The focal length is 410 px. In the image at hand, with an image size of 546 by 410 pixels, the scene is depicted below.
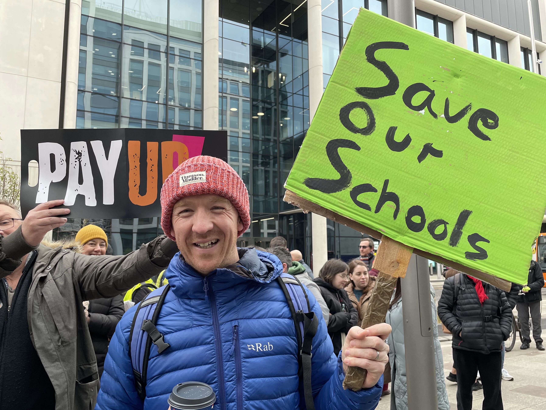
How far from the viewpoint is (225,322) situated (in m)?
1.53

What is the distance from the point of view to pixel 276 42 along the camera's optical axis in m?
23.5

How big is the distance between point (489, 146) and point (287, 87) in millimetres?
22422

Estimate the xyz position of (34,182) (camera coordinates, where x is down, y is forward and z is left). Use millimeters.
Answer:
(-269, 4954, 2817)

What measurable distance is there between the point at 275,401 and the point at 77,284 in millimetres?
1505

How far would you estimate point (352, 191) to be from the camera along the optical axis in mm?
1341

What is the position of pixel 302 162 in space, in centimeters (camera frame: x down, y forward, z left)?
(-14, 134, -9)

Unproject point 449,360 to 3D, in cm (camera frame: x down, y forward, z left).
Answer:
(293, 772, -334)

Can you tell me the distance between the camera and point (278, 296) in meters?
1.64

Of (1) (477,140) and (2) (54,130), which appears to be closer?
(1) (477,140)

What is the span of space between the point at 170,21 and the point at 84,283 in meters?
20.0

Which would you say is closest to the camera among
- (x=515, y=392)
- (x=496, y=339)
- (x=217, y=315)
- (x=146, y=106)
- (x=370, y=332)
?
(x=370, y=332)

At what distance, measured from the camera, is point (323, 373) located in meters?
1.62

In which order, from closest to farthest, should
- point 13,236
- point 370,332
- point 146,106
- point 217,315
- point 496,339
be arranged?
point 370,332 < point 217,315 < point 13,236 < point 496,339 < point 146,106

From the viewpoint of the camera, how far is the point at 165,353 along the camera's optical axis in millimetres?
1500

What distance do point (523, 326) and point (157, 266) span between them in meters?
9.20

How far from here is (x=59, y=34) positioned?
16625mm

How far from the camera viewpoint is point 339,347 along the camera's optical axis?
5.22 m

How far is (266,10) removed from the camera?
23484mm

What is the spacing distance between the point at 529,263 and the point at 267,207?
21.3 meters

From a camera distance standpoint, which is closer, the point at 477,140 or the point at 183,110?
the point at 477,140

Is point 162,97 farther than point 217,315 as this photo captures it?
Yes

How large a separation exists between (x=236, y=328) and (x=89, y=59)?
19160 millimetres
